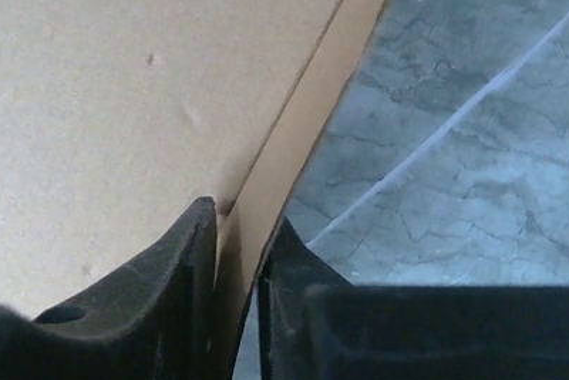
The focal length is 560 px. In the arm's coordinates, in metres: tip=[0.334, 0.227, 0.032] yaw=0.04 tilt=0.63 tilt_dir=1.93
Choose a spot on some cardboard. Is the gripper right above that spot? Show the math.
Cardboard: at (78, 20)
Going straight down, the gripper lands at: (260, 185)
Error right in the image ≈ -0.052 m
Error up in the image ≈ 0.047 m
Image right, in the arm's axes = (cos(yaw), sin(yaw)) = (cos(0.04), sin(0.04)) = (0.999, 0.040)
Image up, in the arm's axes = (-sin(yaw), cos(yaw)) = (-0.040, 0.999)
Move = error right × image right + error up × image up = -0.052 × (0.999, 0.040) + 0.047 × (-0.040, 0.999) = (-0.054, 0.045) m
Target = tip + move = (0.334, 0.227) + (-0.054, 0.045) = (0.280, 0.272) m
Length of the move = √((-0.054)² + 0.045²) = 0.070 m
Lined up (within 0.02 m)? 0.070 ≥ 0.02, so no
